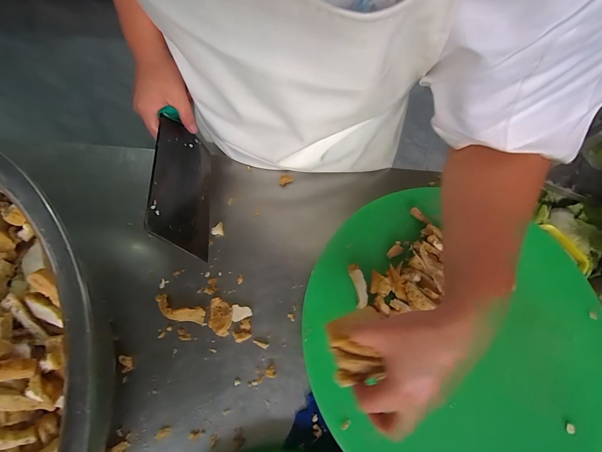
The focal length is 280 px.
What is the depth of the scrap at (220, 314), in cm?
39.7
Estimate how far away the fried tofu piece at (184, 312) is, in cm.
39.9
